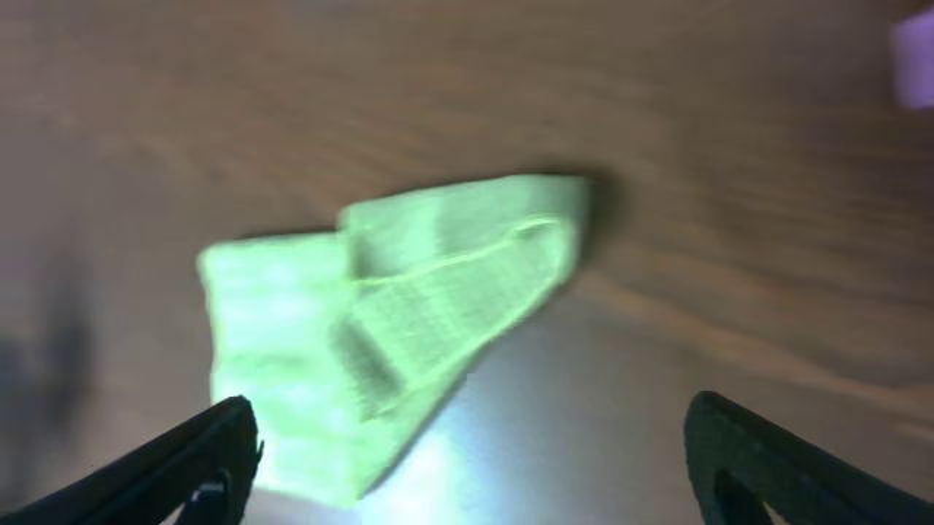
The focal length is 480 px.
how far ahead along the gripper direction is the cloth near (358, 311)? 17.2cm
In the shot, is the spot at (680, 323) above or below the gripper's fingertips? above
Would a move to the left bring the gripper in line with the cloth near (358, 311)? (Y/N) Y
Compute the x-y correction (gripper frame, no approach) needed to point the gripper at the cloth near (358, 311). 6.3cm to the left, 7.3cm down
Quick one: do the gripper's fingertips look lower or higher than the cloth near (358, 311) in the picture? lower
